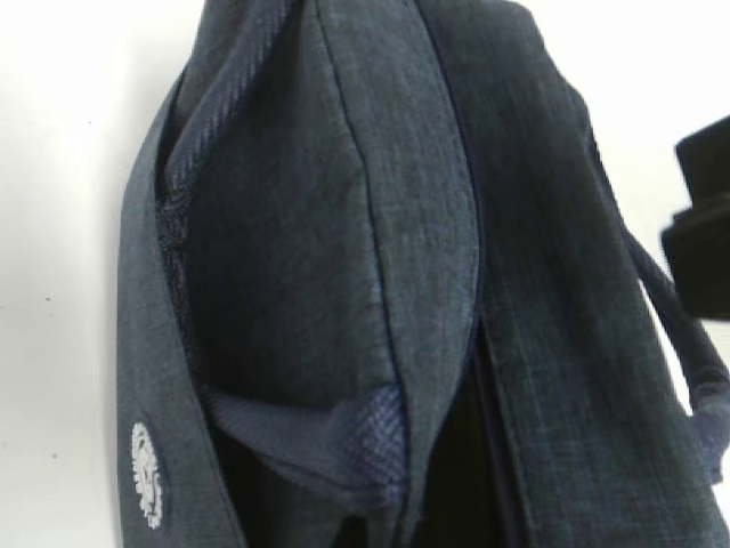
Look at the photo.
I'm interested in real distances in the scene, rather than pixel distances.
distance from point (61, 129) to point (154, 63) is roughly 6.8 centimetres
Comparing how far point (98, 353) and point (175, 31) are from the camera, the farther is point (175, 31).
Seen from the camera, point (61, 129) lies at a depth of 31.3 centimetres.
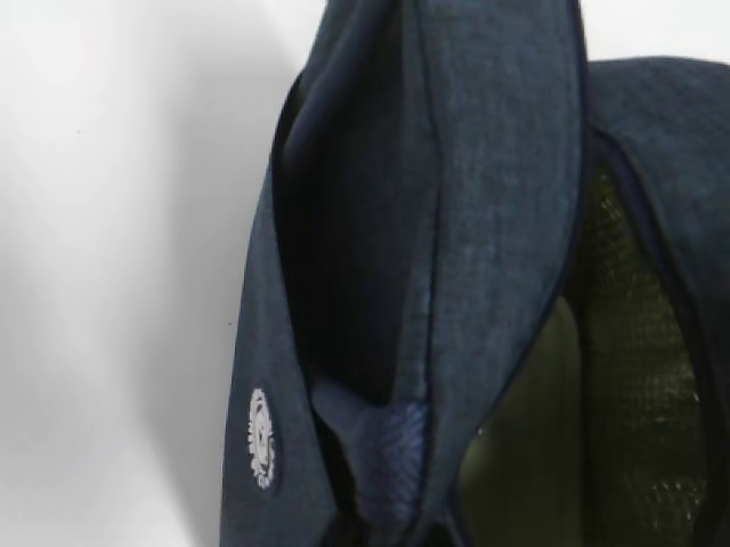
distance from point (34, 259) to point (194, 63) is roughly 14.3 centimetres
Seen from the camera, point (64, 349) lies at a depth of 26.8 centimetres.
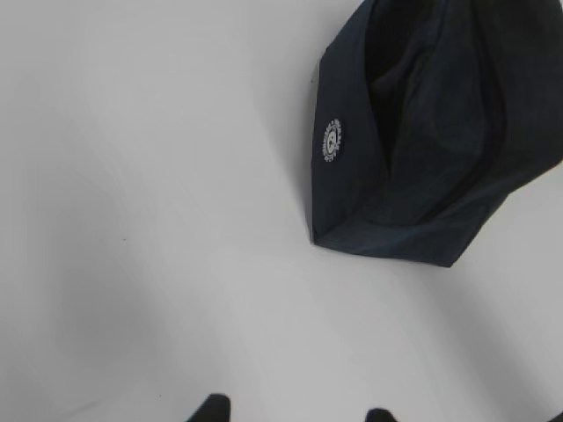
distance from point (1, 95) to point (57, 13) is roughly 11.2 centimetres
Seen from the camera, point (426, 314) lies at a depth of 37.0 centimetres.
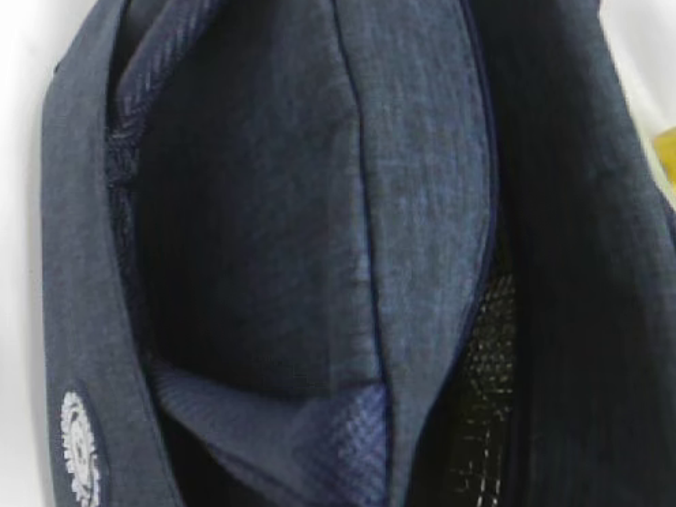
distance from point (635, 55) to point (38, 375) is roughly 40.4 centimetres
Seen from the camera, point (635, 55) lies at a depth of 44.6 centimetres.
